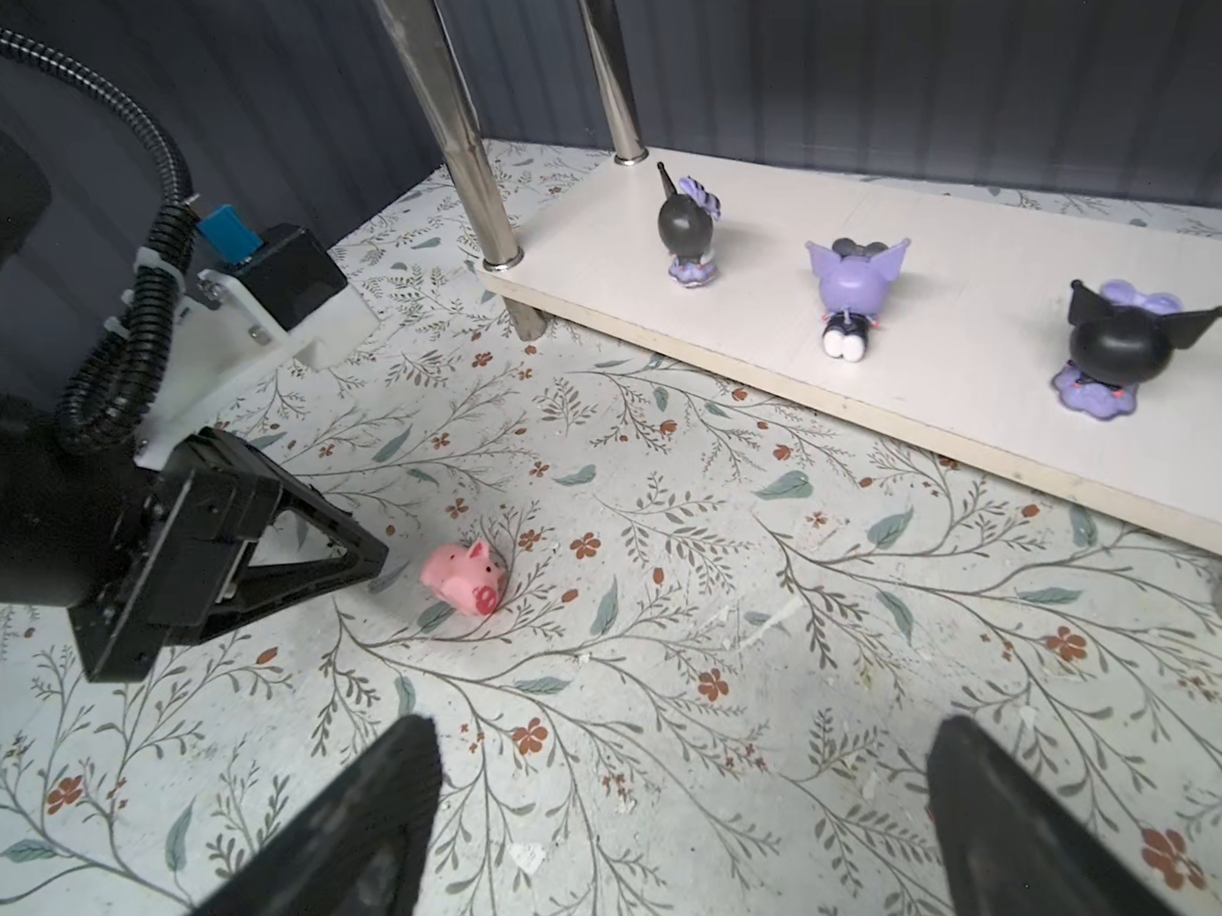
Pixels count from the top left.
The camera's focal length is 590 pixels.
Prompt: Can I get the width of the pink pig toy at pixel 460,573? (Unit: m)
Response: Probably around 0.042 m.

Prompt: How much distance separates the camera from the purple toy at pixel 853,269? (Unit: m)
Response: It's 0.310 m away.

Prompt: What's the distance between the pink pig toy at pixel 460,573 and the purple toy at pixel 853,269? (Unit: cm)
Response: About 25.1 cm.

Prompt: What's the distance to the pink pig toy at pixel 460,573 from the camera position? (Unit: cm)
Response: 30.6 cm or so.

